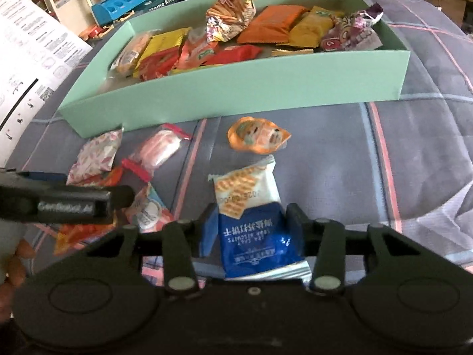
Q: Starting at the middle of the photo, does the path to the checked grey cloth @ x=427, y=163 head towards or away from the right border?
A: towards
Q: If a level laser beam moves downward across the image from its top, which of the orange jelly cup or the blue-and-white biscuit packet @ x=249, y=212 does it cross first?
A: the orange jelly cup
